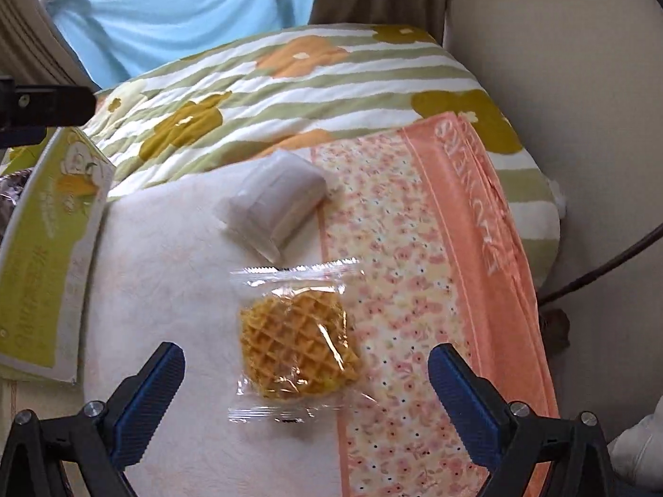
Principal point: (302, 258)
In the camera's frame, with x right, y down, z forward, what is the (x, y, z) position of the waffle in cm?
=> [-1.0, 6.2, 18.8]
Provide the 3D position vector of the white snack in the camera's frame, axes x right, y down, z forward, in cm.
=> [-1.6, -6.6, 24.5]
